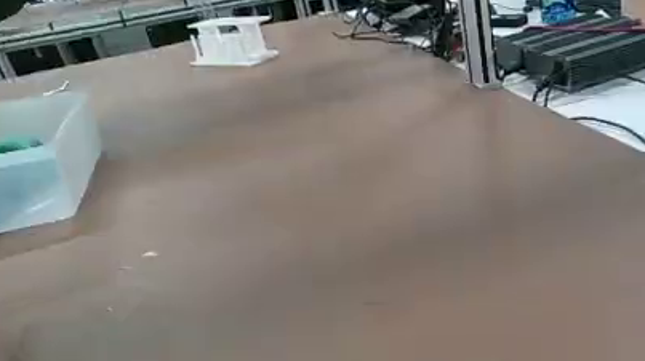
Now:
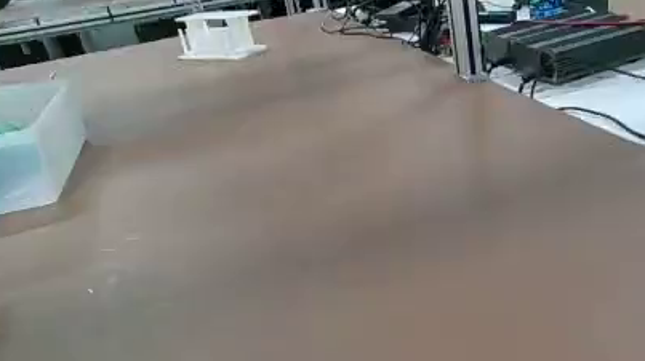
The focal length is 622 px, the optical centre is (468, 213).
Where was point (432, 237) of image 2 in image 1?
[450, 255]
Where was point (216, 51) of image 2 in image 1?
[229, 58]
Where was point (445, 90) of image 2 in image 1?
[458, 98]
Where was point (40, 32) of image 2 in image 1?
[54, 37]
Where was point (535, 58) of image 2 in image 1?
[548, 65]
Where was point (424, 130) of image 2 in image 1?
[439, 141]
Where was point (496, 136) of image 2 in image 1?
[511, 148]
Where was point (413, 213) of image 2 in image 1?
[430, 229]
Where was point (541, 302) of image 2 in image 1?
[561, 326]
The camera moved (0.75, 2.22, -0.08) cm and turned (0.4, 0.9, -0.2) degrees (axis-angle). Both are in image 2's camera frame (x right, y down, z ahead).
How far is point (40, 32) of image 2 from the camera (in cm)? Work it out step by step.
Match in image 1: (54, 37)
Lens distortion: small
Corrected for the turn = (54, 37) rotated by (-0.4, -0.9, 0.2) degrees = (41, 38)
Shift in y = 38 - 32 = 6 px, too small to triangulate
Depth by eye ≈ 228.1 cm
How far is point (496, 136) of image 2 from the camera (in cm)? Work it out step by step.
Match in image 1: (511, 148)
Lens distortion: small
Corrected for the turn = (511, 148) rotated by (-0.4, -0.9, 0.2) degrees = (501, 153)
Shift in y = 153 - 136 = 17 px
Pixels from centre = 153 - 213 = -60 px
Depth = (focal length × move down - pixels from centre × move ahead) / shift = (622 × 2.22 - (-60) × (-0.08)) / 17 = (1380.84 - 4.8) / 17 = 1376.04 / 17 = 80.9 cm
